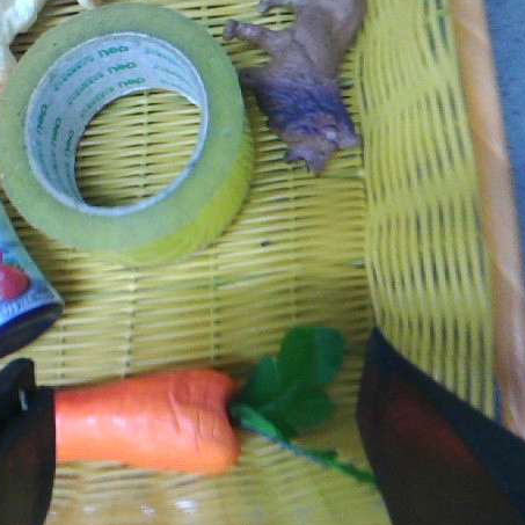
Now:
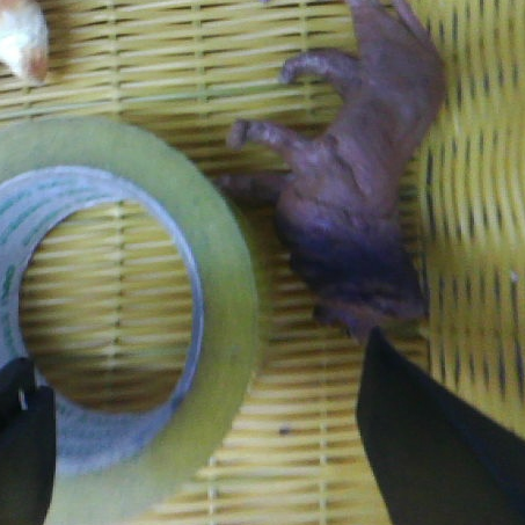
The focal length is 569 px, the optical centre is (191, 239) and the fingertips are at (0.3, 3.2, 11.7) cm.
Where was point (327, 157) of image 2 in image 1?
[288, 39]
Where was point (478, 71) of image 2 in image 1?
out of view
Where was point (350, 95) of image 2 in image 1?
[303, 10]
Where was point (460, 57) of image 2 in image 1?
out of view
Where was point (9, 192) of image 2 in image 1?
[81, 53]
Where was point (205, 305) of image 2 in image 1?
[209, 106]
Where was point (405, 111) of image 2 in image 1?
[339, 14]
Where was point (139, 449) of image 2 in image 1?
[166, 194]
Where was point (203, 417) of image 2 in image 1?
[208, 172]
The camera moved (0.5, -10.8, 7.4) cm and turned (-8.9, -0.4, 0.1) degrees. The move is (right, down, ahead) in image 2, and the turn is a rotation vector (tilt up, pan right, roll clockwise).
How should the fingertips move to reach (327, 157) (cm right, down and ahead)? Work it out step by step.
In image 1: (288, 39)
Lens distortion: small
Corrected for the turn = (288, 39) rotated by (8.9, 0.4, -0.1) degrees = (299, -67)
Parallax in y = -67 − 157 = -224 px
Pixels from centre = -67 − 239 = -306 px
Depth = (focal length × move down − pixels from centre × move ahead) / parallax = (569 × (-10.8) − (-306) × 7.4) / (-224) = (-6145.2 − (-2264.4)) / (-224) = -3880.8 / (-224) = 17.3 cm
Right of the camera = (x − centre x) × depth / focal length = (327 − 191) × 17.3 / 569 = 4.1 cm
Down from the camera = (y − centre y) × depth / focal length = (157 − 239) × 17.3 / 569 = -2.5 cm
From the fingertips = (right, down, depth) − fingertips = (4.1, -2.5, 17.3) − (0.3, 3.2, 11.7) = (3.8, -5.7, 5.6) cm
Between the fingers? no
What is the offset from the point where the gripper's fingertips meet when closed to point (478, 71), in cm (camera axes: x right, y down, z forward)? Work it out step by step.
In image 1: out of view, so can't triangulate
Estimated depth ≈ 17.7 cm
Right of the camera = (x − centre x) × depth / focal length = (478 − 191) × 17.7 / 569 = 8.9 cm
Down from the camera = (y − centre y) × depth / focal length = (71 − 239) × 17.7 / 569 = -5.2 cm
From the fingertips = (right, down, depth) − fingertips = (8.9, -5.2, 17.7) − (0.3, 3.2, 11.7) = (8.6, -8.4, 6.0) cm
Between the fingers? no
